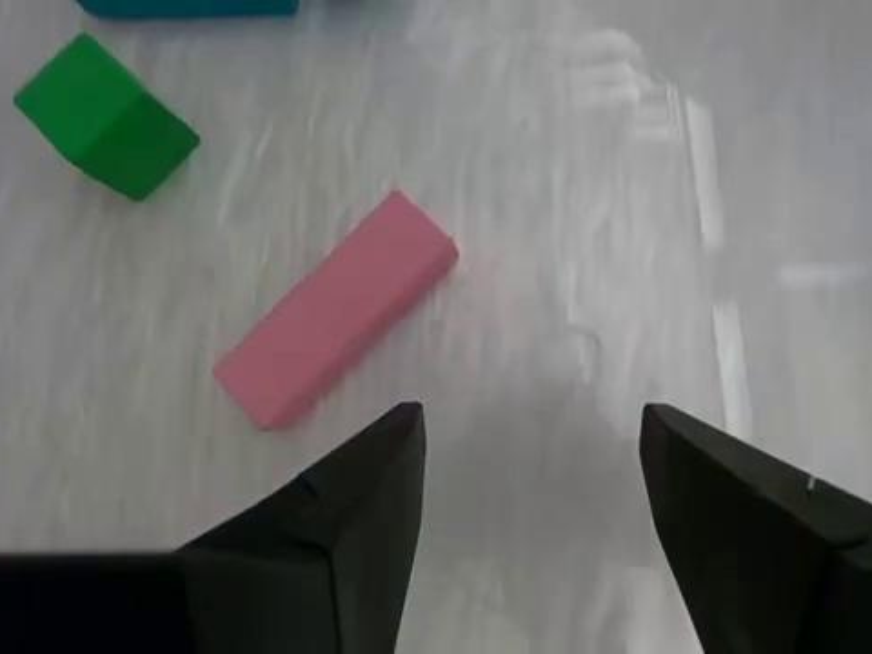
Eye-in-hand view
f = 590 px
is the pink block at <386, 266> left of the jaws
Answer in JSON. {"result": true}
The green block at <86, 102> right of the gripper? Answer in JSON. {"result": false}
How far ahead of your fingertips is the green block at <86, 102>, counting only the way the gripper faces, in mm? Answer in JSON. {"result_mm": 78}
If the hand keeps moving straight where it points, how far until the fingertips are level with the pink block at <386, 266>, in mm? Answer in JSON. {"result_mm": 65}
